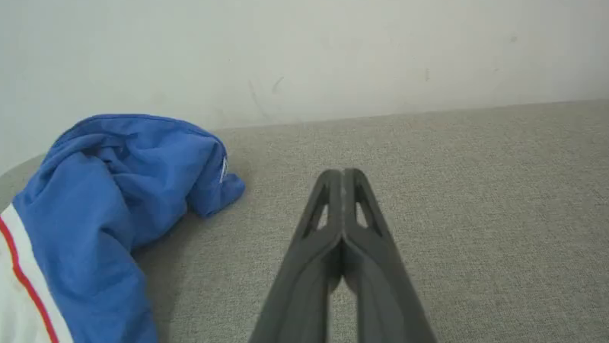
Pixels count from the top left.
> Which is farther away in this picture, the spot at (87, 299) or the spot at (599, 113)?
spot at (599, 113)
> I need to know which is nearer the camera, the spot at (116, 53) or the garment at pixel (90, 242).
garment at pixel (90, 242)
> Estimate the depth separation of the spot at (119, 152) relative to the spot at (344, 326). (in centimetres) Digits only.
10.3
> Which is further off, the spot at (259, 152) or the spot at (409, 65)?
spot at (409, 65)
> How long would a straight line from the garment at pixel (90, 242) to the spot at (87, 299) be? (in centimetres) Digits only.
3.1
